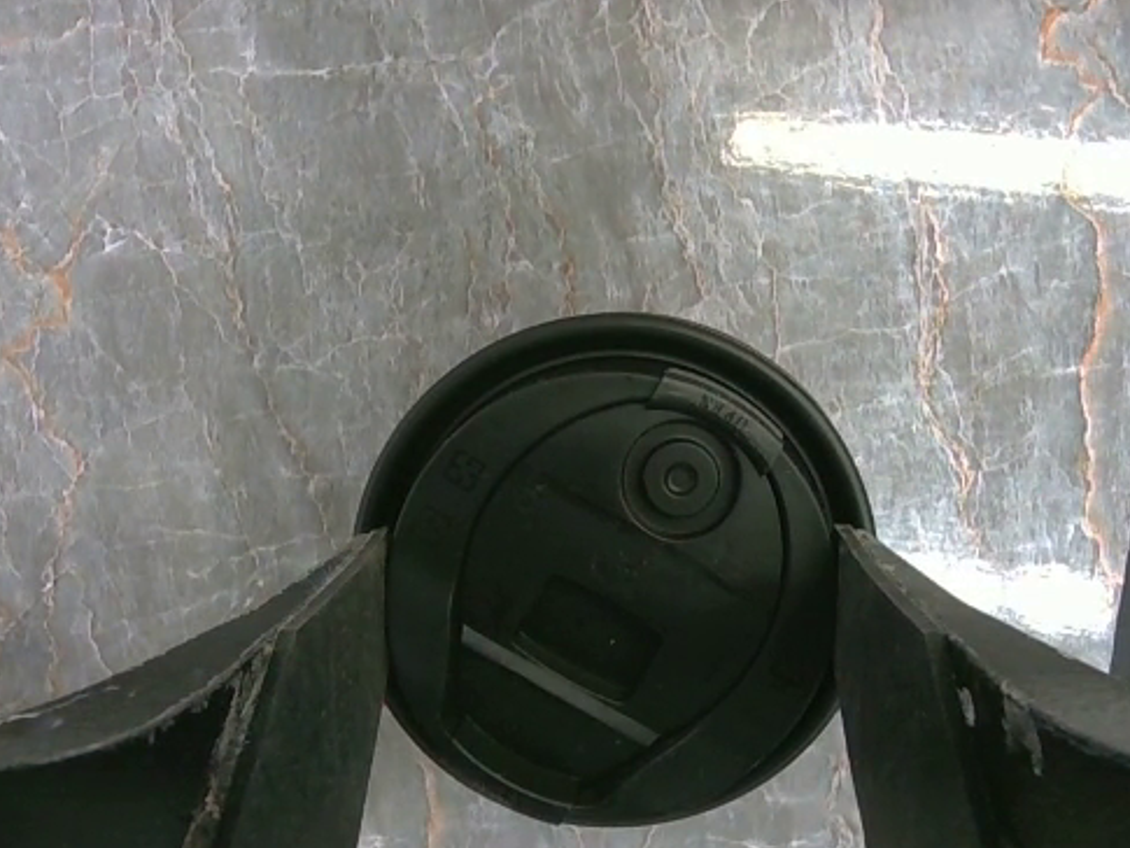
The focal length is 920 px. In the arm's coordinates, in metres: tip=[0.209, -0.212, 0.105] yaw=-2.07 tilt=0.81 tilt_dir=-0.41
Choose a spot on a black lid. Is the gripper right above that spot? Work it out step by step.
Black lid: pixel (616, 495)
Spot straight below the gripper: (616, 555)
Offset right in the picture ≈ 0.001 m
Offset up in the picture ≈ 0.011 m
Picture right, in the arm's axes = (cos(yaw), sin(yaw)) = (cos(-2.07), sin(-2.07)) = (-0.479, -0.878)
Picture up, in the arm's axes = (-sin(yaw), cos(yaw)) = (0.878, -0.479)
Move = offset right · picture right + offset up · picture up = 0.001 · (-0.479, -0.878) + 0.011 · (0.878, -0.479) = (0.009, -0.006) m
Target = tip + move = (0.209, -0.212) + (0.009, -0.006) = (0.218, -0.218) m
Distance to move = √(0.009² + (-0.006)²) = 0.011 m
Lined up (within 0.02 m)? 0.011 < 0.02, so yes
